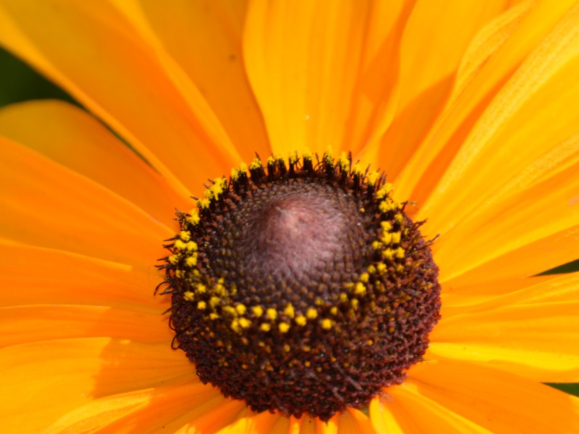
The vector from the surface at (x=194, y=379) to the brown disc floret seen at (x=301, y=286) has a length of 0.014 meters.
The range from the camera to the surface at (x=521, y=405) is 0.132 meters.
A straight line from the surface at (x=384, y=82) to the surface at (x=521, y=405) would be 0.027 meters long.
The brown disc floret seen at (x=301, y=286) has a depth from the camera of 0.132 meters.
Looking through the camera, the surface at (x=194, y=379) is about 0.141 meters away.
